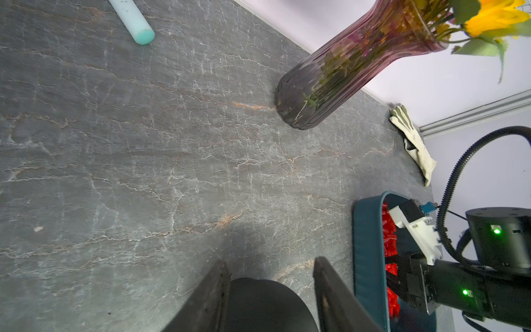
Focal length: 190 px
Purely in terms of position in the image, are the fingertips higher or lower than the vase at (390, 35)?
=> lower
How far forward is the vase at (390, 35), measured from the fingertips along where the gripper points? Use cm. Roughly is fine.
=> approximately 17 cm
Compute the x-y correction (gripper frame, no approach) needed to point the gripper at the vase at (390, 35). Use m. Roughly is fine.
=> 0.13 m right / 0.11 m up
